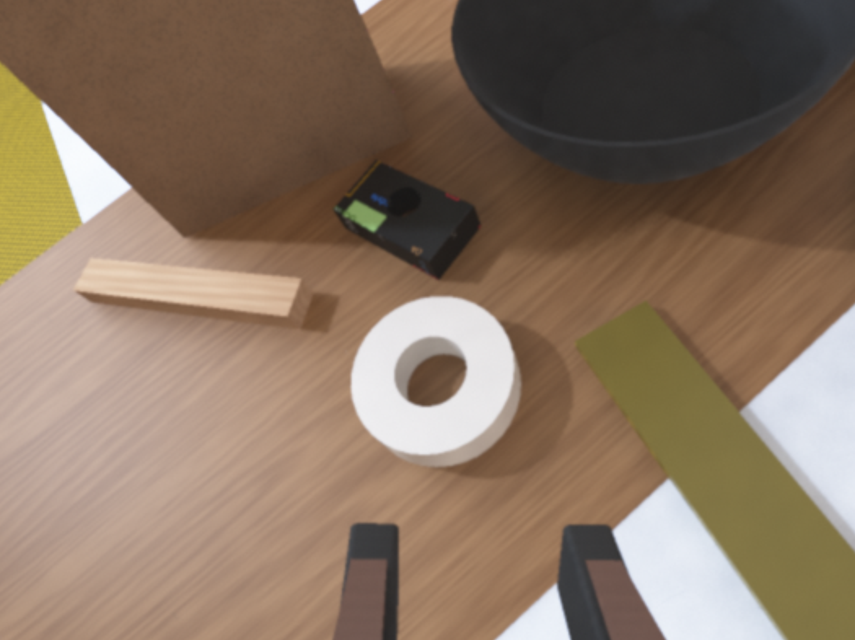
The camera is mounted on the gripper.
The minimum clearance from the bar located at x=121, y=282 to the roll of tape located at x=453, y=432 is 5 centimetres.
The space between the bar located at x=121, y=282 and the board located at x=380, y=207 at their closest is 4 centimetres.
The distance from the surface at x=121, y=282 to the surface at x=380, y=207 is 15 centimetres.
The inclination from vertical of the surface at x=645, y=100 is 90°.
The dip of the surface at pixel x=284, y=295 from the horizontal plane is 1°.
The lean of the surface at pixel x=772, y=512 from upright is 90°.
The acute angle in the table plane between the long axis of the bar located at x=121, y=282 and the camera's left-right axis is 15°.
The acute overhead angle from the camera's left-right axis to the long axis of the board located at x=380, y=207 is 39°.
